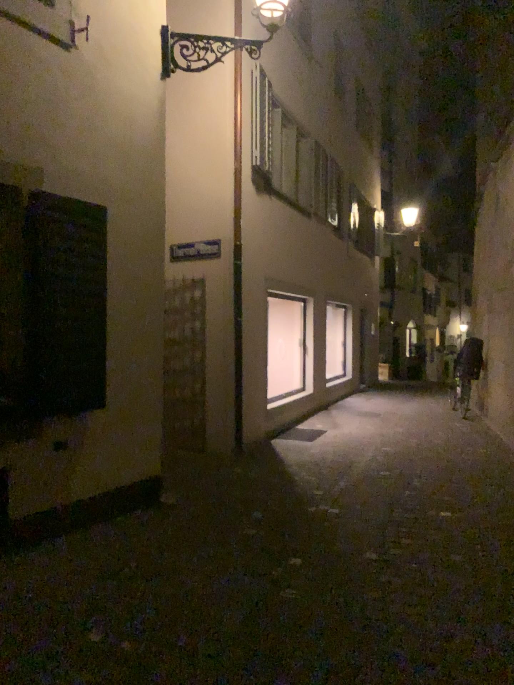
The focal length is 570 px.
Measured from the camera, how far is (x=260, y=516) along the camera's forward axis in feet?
15.1

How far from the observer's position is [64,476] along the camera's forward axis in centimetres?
416

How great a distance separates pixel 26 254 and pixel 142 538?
213 centimetres

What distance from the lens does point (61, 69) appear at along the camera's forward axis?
4.04 m

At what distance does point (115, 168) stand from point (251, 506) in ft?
9.76

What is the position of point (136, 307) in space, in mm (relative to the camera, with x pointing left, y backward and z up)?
(998, -4801, 228)

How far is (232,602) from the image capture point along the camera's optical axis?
327cm

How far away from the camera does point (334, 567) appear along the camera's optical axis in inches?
145

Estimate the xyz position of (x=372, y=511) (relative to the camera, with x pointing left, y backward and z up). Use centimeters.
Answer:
(-97, -479, -147)

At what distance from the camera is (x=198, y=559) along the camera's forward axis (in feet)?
12.4

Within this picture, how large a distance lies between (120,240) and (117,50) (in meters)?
1.51

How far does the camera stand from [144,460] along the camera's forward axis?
4918mm

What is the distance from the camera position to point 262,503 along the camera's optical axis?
4.92 m

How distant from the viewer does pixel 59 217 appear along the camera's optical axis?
392cm

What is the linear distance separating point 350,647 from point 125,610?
3.98 feet

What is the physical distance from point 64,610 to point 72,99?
11.0 feet

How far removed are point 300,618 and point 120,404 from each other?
229cm

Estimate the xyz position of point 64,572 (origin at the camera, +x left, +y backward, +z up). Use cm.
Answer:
(117, -350, -145)
